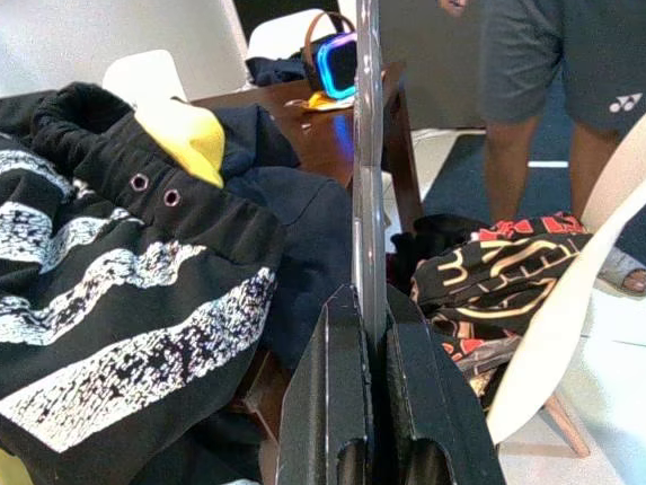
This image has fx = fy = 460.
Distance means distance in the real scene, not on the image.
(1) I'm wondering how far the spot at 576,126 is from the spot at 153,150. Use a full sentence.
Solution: Taking depth into account, the spot at 153,150 and the spot at 576,126 are 951 mm apart.
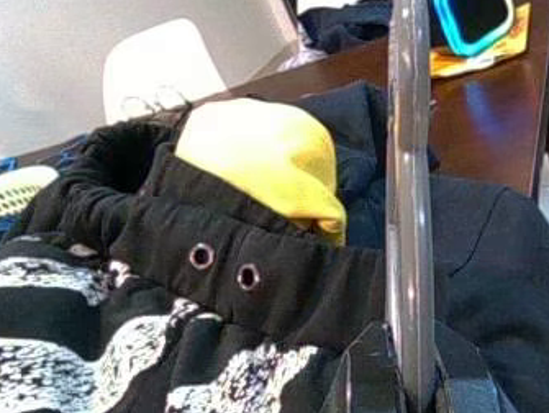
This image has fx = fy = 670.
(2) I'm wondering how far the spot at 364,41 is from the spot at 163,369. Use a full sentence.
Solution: Taking depth into account, the spot at 163,369 and the spot at 364,41 are 934 mm apart.
